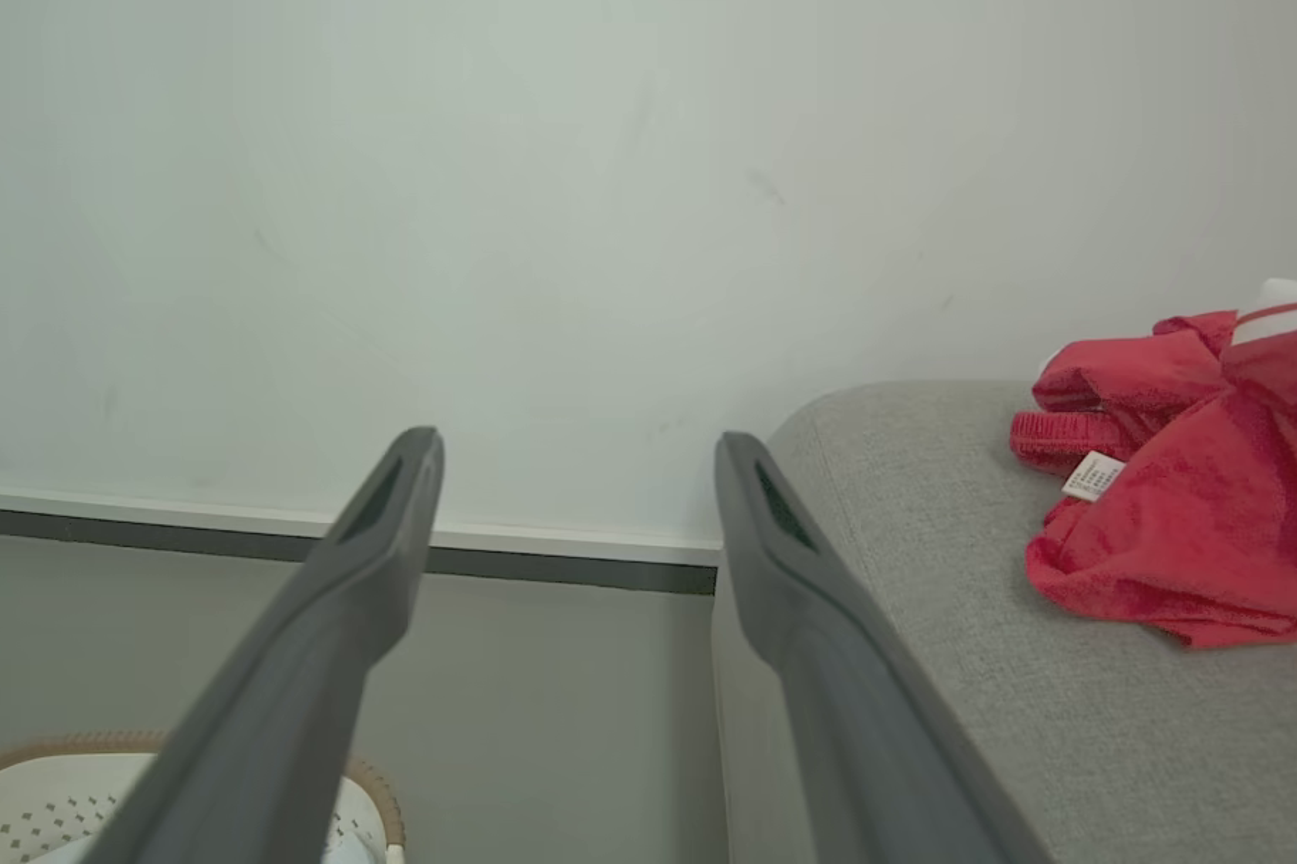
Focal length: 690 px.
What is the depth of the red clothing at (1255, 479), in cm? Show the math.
Actual span ≈ 12.4 cm
Opposite edges: (1255, 313), (1255, 641)
Span in the image = 641 − 313 = 328 px
Distance = focal length × actual span / span in the image = 690 × 12.4 / 328 = 26.1 cm
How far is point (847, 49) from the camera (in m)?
0.489
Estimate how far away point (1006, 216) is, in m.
0.533
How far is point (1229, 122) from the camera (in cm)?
48.0
